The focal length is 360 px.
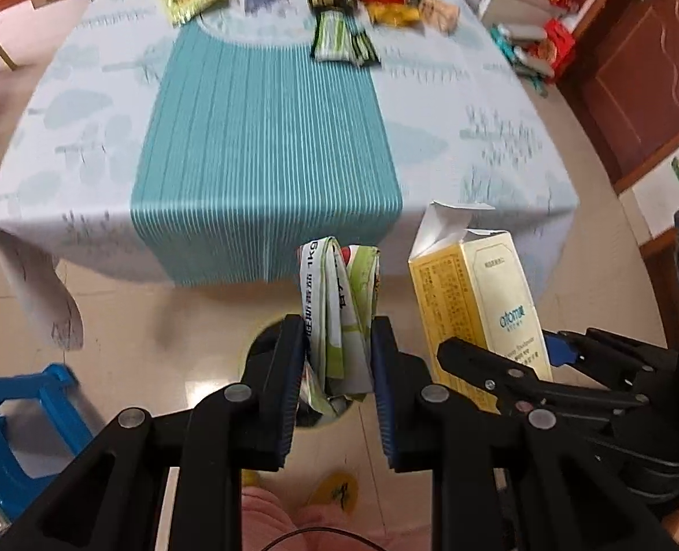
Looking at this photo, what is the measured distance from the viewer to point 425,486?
84.8 centimetres

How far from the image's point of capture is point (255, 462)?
0.234 feet

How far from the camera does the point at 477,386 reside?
0.513 ft

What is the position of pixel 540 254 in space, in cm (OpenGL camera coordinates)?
(27.4, 2.1, -43.3)

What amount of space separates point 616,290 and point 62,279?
2.033 m

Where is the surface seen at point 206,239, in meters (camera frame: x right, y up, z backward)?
(-0.119, 0.030, -0.301)

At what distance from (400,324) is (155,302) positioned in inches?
25.91

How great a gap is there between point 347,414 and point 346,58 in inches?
31.69

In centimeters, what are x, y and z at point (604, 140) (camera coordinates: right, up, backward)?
(161.2, 76.1, -160.3)

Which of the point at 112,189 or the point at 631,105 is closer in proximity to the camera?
the point at 112,189

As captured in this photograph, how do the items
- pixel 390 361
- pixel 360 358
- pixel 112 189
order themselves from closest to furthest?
pixel 390 361, pixel 360 358, pixel 112 189

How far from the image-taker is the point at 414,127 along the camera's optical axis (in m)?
0.336

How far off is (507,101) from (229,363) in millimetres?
808

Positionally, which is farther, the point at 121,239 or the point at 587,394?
the point at 121,239

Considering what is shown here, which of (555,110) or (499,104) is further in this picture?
(555,110)

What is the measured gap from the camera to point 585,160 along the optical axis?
57.55 inches

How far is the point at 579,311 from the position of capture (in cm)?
112.4

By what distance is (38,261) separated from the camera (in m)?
0.309

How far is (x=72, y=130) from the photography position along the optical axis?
0.259m

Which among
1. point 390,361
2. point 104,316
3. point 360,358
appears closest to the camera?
point 390,361

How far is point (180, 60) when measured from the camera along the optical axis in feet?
1.012

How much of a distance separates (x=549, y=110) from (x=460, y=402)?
2.060m

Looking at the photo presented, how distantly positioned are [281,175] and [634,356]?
0.296 m
